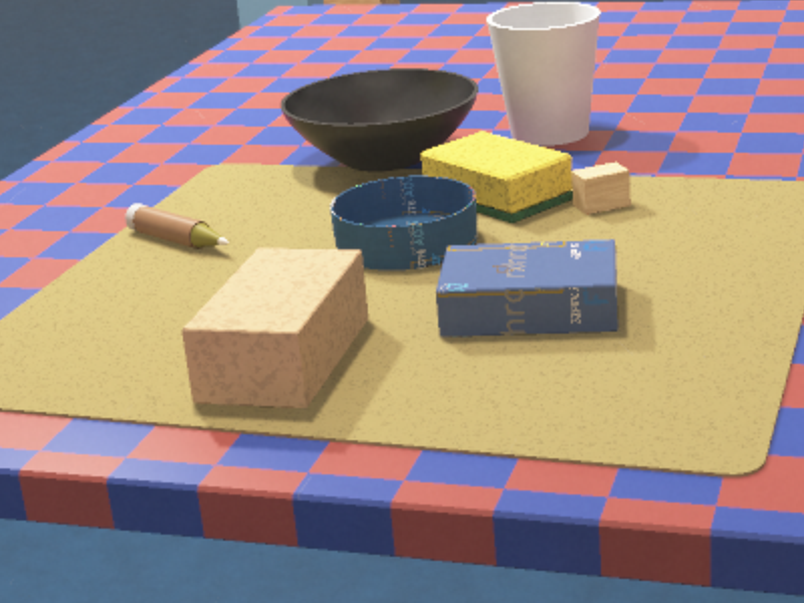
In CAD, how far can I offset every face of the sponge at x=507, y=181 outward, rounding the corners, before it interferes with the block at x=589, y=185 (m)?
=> ~0.008 m
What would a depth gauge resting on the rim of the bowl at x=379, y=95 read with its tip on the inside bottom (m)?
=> ~0.043 m
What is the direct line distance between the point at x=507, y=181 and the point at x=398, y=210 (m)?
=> ~0.076 m
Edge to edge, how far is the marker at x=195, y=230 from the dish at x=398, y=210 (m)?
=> ~0.065 m
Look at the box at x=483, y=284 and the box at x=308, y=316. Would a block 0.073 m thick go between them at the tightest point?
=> no
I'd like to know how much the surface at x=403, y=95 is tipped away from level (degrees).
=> ~52 degrees
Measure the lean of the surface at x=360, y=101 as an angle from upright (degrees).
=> ~40 degrees
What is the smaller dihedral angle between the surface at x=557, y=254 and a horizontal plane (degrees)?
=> ~0 degrees
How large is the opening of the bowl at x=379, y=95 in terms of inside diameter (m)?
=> ~0.134 m
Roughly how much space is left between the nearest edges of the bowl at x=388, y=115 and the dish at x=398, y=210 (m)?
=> ~0.059 m
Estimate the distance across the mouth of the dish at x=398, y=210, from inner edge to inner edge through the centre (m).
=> ~0.086 m
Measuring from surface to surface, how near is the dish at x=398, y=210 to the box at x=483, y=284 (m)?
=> ~0.038 m
